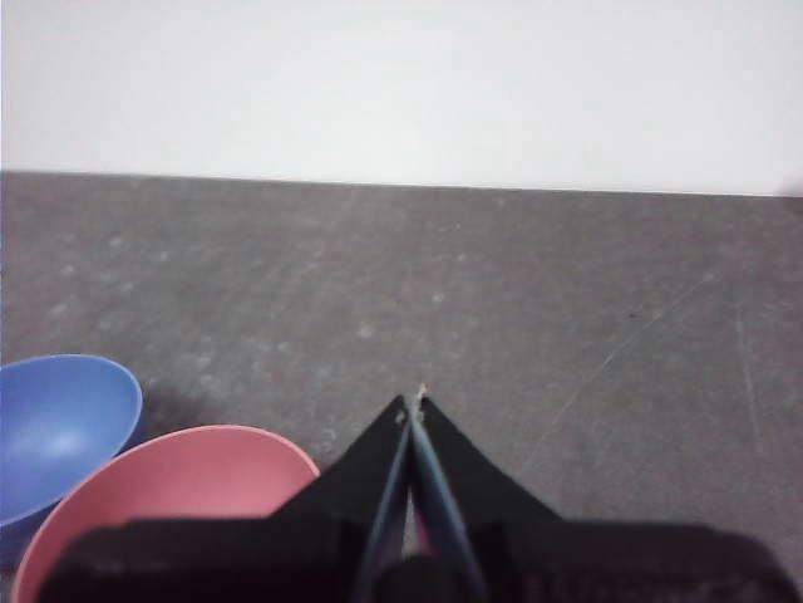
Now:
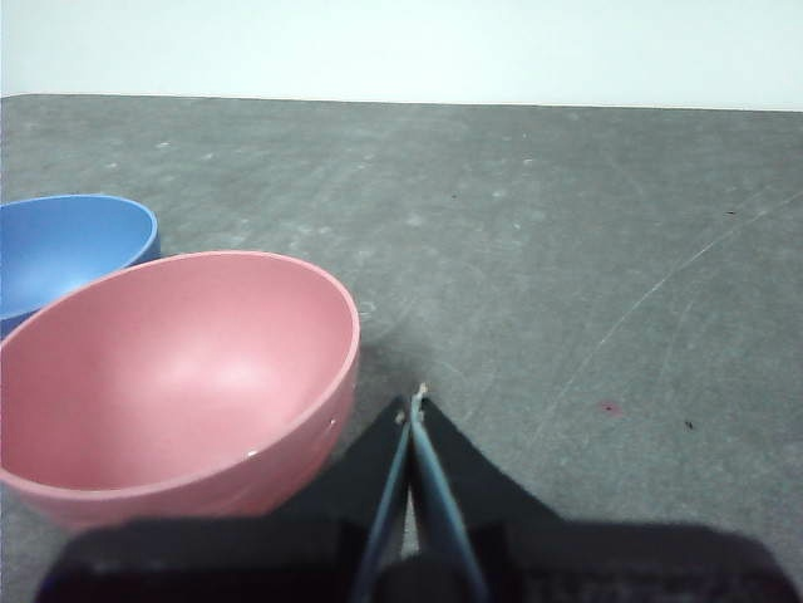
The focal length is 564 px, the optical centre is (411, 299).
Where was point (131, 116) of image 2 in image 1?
[78, 203]
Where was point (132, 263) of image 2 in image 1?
[126, 443]
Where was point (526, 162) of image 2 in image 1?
[460, 259]
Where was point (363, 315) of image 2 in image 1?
[325, 447]
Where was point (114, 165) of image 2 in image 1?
[71, 269]
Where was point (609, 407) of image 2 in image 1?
hidden
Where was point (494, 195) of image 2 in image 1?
[434, 299]
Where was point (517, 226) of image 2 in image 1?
[455, 336]
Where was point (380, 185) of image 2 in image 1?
[331, 289]
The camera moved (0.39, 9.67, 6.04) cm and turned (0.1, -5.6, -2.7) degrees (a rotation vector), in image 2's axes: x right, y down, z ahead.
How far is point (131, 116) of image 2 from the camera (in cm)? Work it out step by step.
In image 1: (78, 203)
Lens distortion: small
Without the rotation = (78, 203) rotated by (-0.1, 5.6, 2.7) degrees = (153, 195)
Disparity in y = 195 − 116 = 79 px
Pixels from centre = 195 − 299 = -104 px
Depth = (focal length × move down − pixels from centre × move ahead) / disparity = (564 × 9.67 − (-104) × 6.04) / 79 = (5453.88 − (-628.16)) / 79 = 6082.04 / 79 = 77.0 cm
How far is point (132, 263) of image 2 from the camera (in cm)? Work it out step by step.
In image 1: (126, 443)
Lens distortion: small
Without the rotation = (126, 443) rotated by (-0.1, 5.6, 2.7) degrees = (186, 426)
Disparity in y = 426 − 263 = 163 px
Pixels from centre = 426 − 299 = 127 px
Depth = (focal length × move down − pixels from centre × move ahead) / disparity = (564 × 9.67 − 127 × 6.04) / 163 = (5453.88 − 767.08) / 163 = 4686.8 / 163 = 28.8 cm
